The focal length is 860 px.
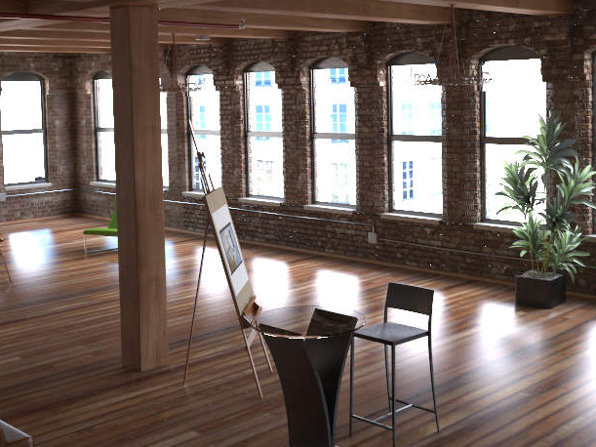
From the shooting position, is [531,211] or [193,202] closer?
[531,211]

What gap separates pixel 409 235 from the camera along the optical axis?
1134 centimetres

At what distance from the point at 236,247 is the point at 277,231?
5985mm

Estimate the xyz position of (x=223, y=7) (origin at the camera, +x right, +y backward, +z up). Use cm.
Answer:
(-68, -773, 196)

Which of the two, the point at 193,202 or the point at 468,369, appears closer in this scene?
the point at 468,369

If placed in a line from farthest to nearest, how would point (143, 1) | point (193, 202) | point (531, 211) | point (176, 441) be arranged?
point (193, 202) → point (531, 211) → point (143, 1) → point (176, 441)

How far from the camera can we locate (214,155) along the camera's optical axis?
46.9 ft

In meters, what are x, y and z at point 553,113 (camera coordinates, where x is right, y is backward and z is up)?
(2.65, -8.87, 1.14)

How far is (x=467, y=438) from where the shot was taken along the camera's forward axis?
592 cm

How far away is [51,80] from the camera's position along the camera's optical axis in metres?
16.6

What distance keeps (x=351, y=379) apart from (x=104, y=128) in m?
11.8

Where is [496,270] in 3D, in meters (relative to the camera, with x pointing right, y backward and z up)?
(2.39, -10.44, -0.56)

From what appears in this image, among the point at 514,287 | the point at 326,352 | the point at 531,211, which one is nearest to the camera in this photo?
the point at 326,352

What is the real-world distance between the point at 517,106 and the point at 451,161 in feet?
3.54

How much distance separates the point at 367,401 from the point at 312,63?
6.81 metres

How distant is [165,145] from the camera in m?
15.2

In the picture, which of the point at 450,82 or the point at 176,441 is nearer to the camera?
the point at 176,441

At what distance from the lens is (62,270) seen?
11823 mm

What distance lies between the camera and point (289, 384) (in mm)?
5543

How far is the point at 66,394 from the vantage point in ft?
22.9

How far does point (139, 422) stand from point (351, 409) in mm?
1565

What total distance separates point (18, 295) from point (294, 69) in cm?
490

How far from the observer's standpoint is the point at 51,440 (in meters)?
6.08
